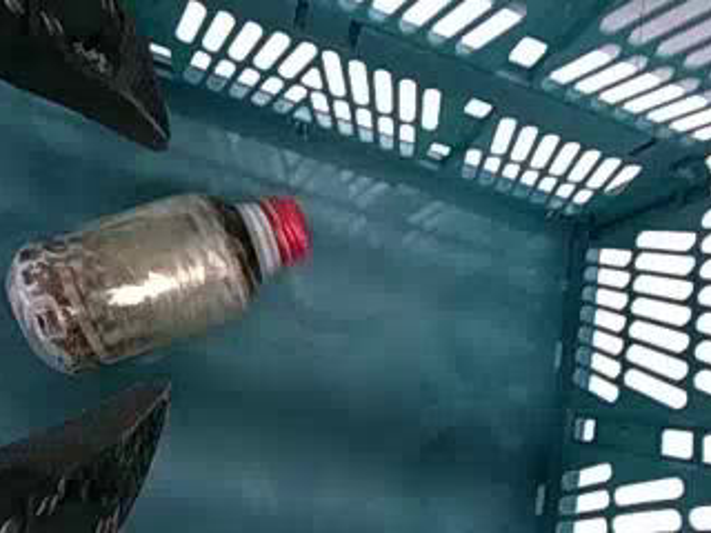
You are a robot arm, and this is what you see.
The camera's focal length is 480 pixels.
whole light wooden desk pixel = not in the image
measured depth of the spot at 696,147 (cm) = 22.8
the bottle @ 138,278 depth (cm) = 21.7
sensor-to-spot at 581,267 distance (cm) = 33.9
